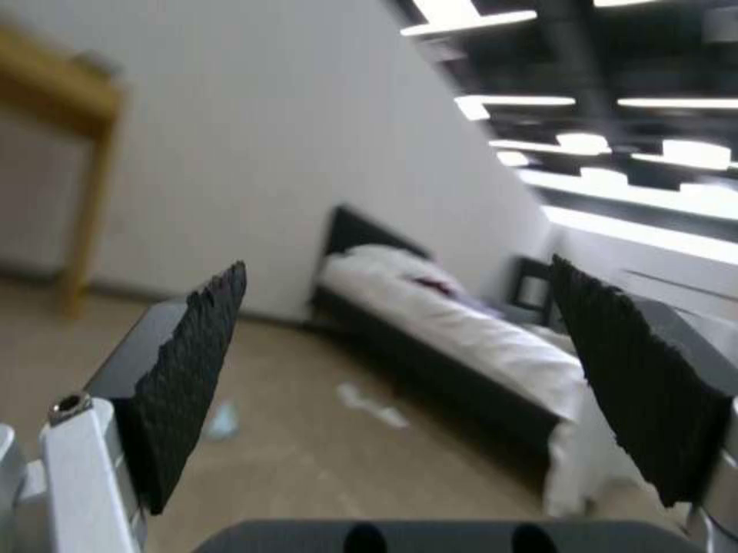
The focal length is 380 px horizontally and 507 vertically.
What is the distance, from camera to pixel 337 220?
3037 mm

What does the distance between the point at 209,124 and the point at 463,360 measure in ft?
5.959

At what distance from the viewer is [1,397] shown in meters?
1.019

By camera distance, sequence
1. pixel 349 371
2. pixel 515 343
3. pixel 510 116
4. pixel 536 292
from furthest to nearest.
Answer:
pixel 510 116, pixel 536 292, pixel 349 371, pixel 515 343

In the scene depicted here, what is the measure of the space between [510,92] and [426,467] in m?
6.076

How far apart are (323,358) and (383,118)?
1.656m

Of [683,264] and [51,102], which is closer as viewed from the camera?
[51,102]

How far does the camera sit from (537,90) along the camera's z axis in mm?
6141

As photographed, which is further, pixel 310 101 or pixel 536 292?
pixel 536 292

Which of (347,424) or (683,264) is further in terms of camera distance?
(683,264)

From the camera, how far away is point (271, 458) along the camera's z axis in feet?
4.091

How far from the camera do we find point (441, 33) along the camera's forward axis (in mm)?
5629

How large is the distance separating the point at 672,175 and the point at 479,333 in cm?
640.9

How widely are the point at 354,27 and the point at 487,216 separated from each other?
2.640m

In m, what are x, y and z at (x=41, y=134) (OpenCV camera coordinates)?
(-1.540, -0.508, 1.749)

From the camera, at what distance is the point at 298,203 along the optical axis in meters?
2.765

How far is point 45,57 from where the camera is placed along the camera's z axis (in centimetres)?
142.5

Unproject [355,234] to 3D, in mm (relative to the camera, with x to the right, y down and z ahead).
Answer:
(-117, -273, 3170)

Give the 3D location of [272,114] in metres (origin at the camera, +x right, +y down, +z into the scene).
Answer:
(-0.649, -0.821, 2.503)

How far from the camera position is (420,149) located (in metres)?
3.621

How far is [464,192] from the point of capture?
14.090 feet

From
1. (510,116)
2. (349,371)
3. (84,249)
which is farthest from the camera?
(510,116)

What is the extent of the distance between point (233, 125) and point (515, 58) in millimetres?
4894
